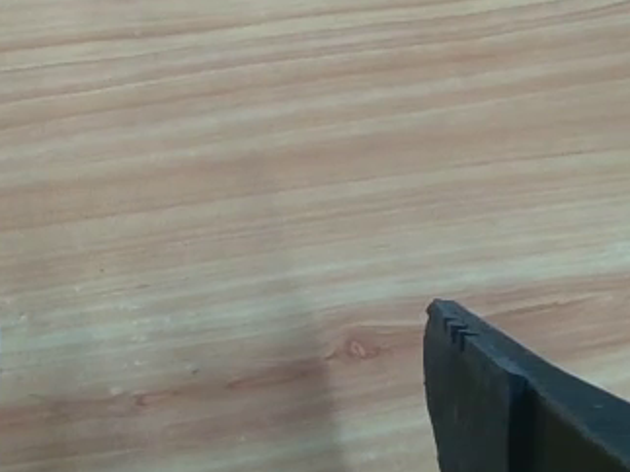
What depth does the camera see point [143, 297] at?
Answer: I'd say 19.8cm.
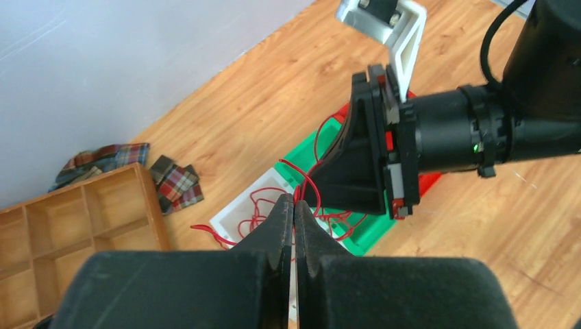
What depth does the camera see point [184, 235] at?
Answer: I'd say 49.4cm.
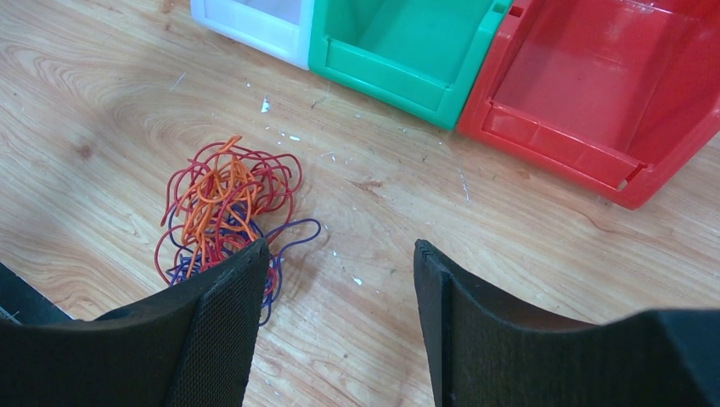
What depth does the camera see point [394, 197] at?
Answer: I'd say 27.2cm.
